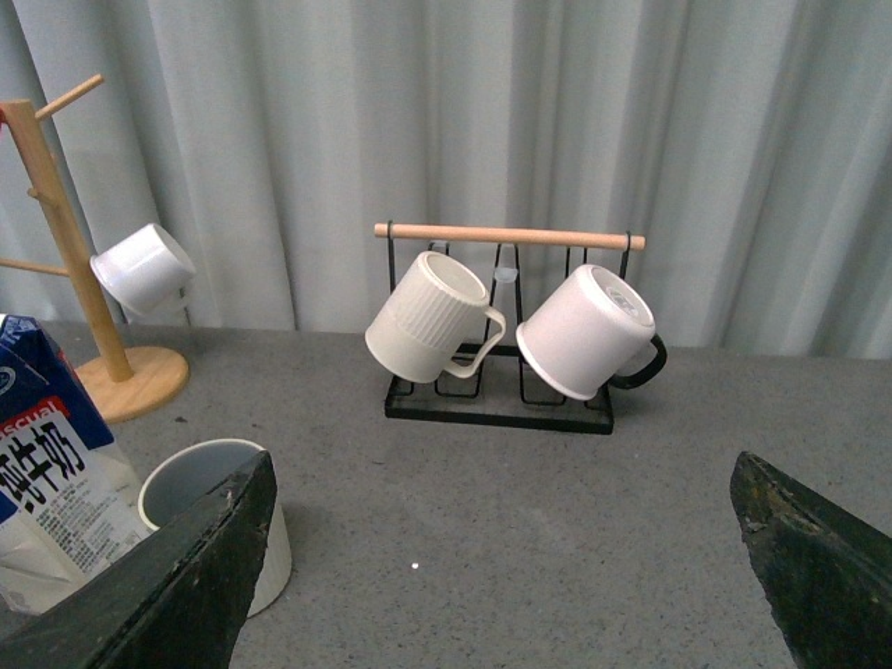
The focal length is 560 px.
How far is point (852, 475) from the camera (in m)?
0.489
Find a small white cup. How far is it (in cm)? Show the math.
Position in the image: (142, 268)
Opposite edges: (114, 298), (185, 254)
Span in pixels = sqrt((185 - 114)^2 + (298 - 254)^2) = 84 px
Real span: about 7.8 cm
Distance = focal length * real span / span in pixels = 560 * 7.8 / 84 = 52.0 cm
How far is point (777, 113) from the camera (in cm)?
55.1
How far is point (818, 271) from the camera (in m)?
0.620
